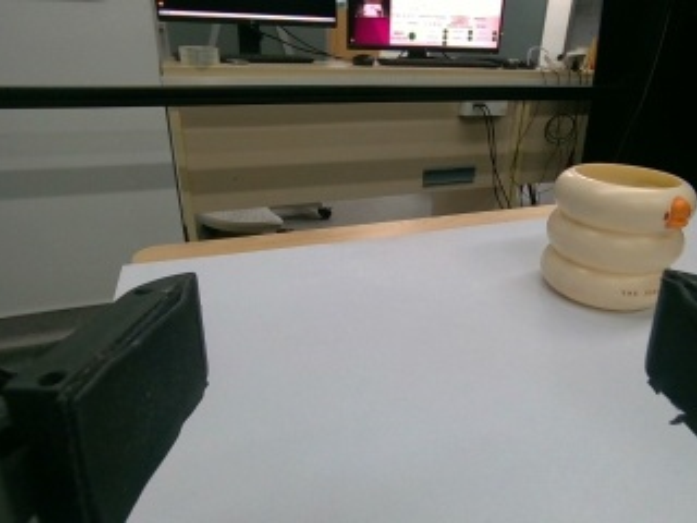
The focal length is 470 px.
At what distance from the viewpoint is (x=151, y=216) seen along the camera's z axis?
1.405 metres

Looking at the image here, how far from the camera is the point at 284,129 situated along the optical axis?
145.2 cm

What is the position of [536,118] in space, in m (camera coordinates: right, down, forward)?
(0.690, -0.522, 1.686)

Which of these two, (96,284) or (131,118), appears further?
(96,284)

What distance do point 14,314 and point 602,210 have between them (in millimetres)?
1583

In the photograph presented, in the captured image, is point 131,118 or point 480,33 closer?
point 131,118

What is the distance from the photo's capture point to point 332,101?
45.38 inches

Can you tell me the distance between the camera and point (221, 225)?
200.3 cm

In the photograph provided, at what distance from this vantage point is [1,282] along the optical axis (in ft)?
4.478

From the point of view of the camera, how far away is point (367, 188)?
1.630 metres

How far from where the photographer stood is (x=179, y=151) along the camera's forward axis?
4.569ft

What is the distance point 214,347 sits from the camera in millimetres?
319

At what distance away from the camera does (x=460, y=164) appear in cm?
168.2

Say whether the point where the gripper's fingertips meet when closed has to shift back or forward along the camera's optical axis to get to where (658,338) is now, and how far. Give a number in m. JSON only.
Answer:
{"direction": "back", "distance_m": 0.030}

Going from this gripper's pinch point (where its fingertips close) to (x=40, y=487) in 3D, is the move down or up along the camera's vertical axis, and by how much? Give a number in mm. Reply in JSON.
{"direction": "down", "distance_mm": 19}

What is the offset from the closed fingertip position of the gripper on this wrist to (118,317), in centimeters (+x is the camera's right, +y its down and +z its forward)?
(-5.1, 0.1, -4.0)

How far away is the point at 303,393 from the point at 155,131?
1230 mm

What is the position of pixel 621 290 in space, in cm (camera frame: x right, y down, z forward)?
(20.8, 2.2, 34.7)

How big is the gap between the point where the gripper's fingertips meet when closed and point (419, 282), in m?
0.301

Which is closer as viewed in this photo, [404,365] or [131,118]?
[404,365]

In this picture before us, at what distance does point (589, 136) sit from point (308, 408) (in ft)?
5.058

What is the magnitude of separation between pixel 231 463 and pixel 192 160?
131.4 centimetres

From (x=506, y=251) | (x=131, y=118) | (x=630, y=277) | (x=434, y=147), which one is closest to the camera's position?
(x=630, y=277)

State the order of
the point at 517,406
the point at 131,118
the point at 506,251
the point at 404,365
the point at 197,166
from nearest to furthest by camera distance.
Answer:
the point at 517,406, the point at 404,365, the point at 506,251, the point at 131,118, the point at 197,166

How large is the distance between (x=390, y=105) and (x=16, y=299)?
1247 mm

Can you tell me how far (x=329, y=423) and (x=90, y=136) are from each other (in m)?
1.289

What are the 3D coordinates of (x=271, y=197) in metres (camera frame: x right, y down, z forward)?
(-0.247, -0.208, 1.548)
